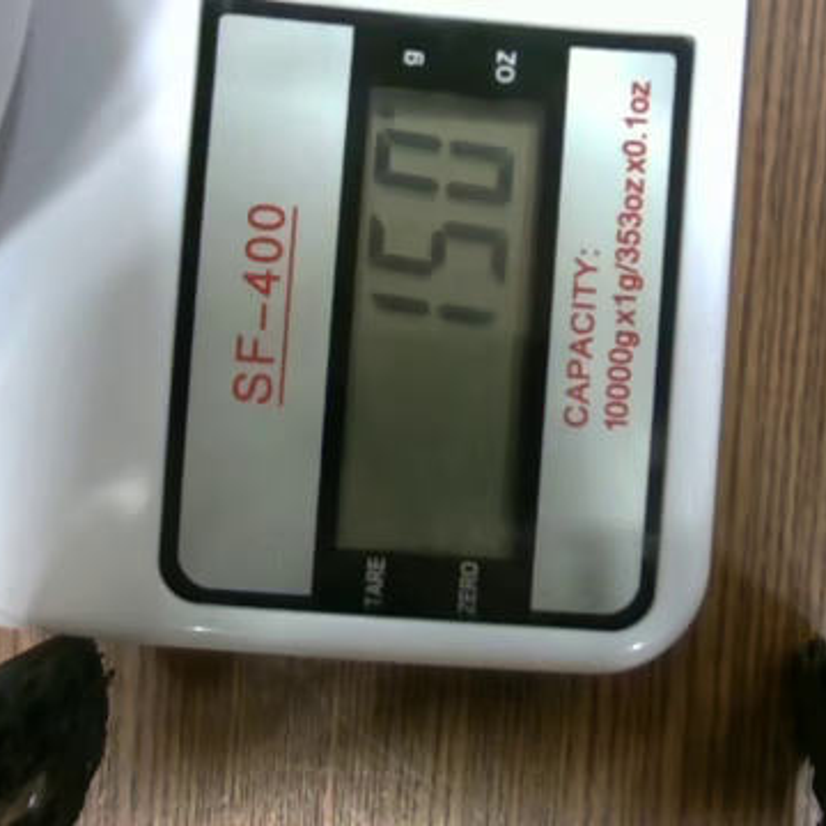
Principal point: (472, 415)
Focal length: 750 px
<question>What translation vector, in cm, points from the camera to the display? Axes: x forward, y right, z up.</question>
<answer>(8.4, -0.3, 1.9)</answer>
